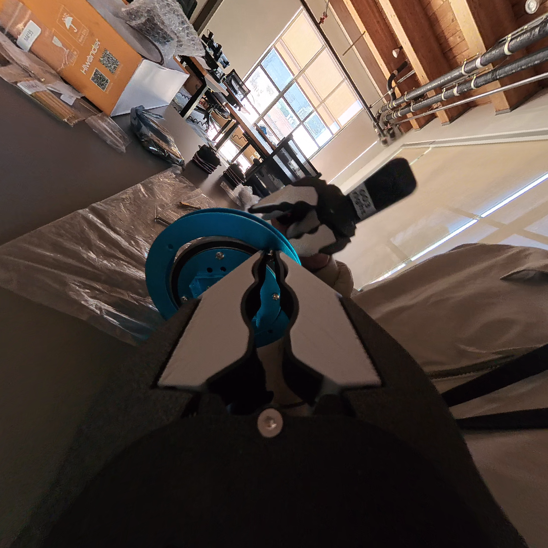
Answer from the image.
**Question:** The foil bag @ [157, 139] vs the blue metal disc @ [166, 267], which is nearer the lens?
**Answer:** blue metal disc

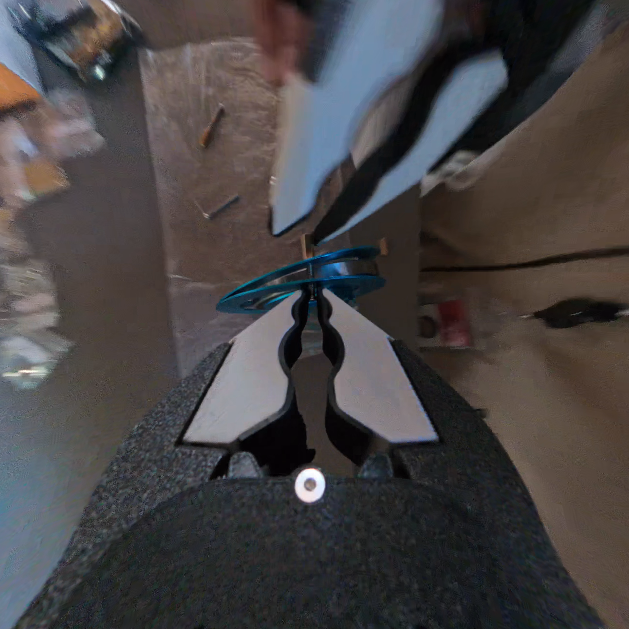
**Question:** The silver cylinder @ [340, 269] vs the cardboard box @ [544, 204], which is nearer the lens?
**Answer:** silver cylinder

